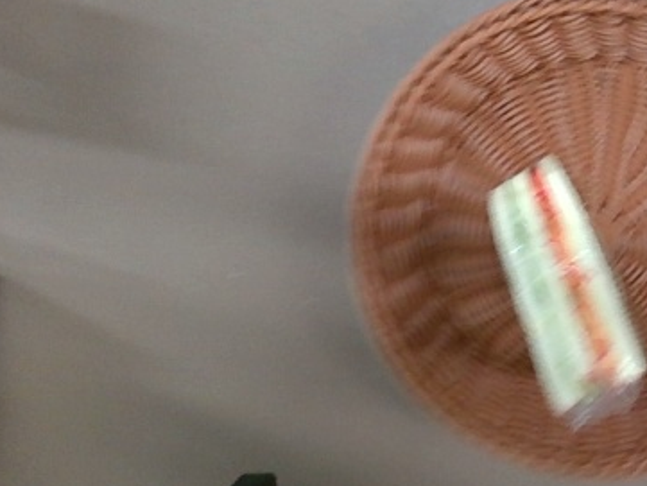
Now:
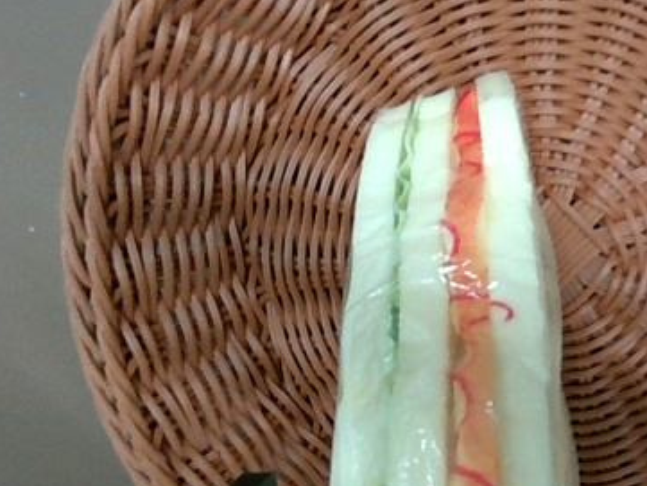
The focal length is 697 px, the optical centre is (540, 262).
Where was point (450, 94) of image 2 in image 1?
[525, 173]
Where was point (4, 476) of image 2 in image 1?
[327, 435]
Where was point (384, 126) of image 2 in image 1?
[497, 199]
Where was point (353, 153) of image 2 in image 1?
[477, 213]
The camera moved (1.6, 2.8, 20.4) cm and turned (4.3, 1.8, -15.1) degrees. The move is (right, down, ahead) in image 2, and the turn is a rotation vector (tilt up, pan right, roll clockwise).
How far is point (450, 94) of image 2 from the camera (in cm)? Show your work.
Same point in image 1: (525, 173)
Lens distortion: small
Corrected for the turn = (525, 173) rotated by (-4.3, -1.8, 15.1) degrees = (520, 221)
Parallax in y = 221 - 94 = 127 px
Pixels from centre = 221 - 262 = -41 px
Depth = (focal length * move down - pixels from centre * move ahead) / parallax = (697 * 2.8 - (-41) * 20.4) / 127 = (1951.6 - (-836.4)) / 127 = 2788 / 127 = 22.0 cm
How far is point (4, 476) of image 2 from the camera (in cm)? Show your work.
Same point in image 1: (327, 435)
Lens distortion: small
Corrected for the turn = (327, 435) rotated by (-4.3, -1.8, 15.1) degrees = (253, 426)
Parallax in x = 253 - 4 = 249 px
Pixels from centre = 253 - 540 = -287 px
Depth = (focal length * move right - pixels from centre * move ahead) / parallax = (697 * 1.6 - (-287) * 20.4) / 249 = (1115.2 - (-5854.8)) / 249 = 6970 / 249 = 28.0 cm
